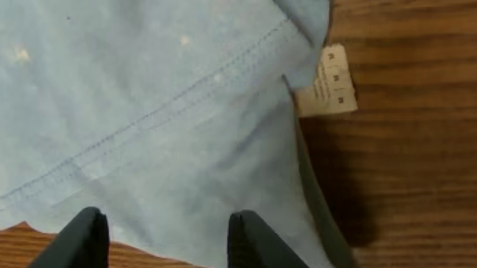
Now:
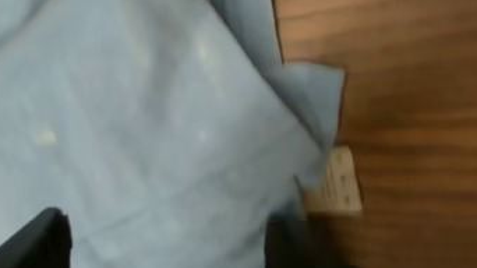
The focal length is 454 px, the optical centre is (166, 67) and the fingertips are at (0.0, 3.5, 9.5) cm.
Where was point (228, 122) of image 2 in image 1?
[209, 21]
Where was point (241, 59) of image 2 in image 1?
out of view
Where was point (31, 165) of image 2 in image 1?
[7, 87]
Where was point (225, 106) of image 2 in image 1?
[205, 4]
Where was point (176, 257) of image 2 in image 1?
[164, 170]
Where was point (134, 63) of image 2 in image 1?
out of view
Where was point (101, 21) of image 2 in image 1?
out of view
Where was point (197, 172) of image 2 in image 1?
[180, 79]
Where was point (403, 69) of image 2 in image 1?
out of view
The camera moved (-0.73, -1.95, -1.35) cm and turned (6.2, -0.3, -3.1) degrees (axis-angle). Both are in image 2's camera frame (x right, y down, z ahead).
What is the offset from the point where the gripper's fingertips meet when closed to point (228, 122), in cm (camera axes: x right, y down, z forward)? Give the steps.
Match in image 1: (209, 21)
Lens distortion: small
Without the rotation = (209, 21) rotated by (-6.2, 0.3, 3.1) degrees = (212, 73)
Shift in y = 73 - 122 = -49 px
Pixels from centre = 73 - 67 = 6 px
Depth = (focal length * move down - pixels from centre * move ahead) / shift = (454 * (-1.95) - 6 * (-1.35)) / (-49) = (-885.3 - (-8.1)) / (-49) = -877.2 / (-49) = 17.9 cm
Right of the camera = (x - centre x) * depth / focal length = (228 - 166) * 17.9 / 454 = 2.4 cm
Down from the camera = (y - centre y) * depth / focal length = (122 - 67) * 17.9 / 454 = 2.2 cm
Offset = (right, down, depth) - fingertips = (2.4, 2.2, 17.9) - (0.0, 3.5, 9.5) = (2.4, -1.3, 8.4) cm
Between the fingers? no
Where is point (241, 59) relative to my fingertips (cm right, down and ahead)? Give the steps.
Match in image 1: out of view, so can't triangulate
Depth by eye ~ 17.9 cm
Right of the camera = (x - centre x) * depth / focal length = (241 - 166) * 17.9 / 454 = 3.0 cm
Down from the camera = (y - centre y) * depth / focal length = (59 - 67) * 17.9 / 454 = -0.3 cm
Offset = (right, down, depth) - fingertips = (3.0, -0.3, 17.9) - (0.0, 3.5, 9.5) = (3.0, -3.8, 8.4) cm
Between the fingers? no
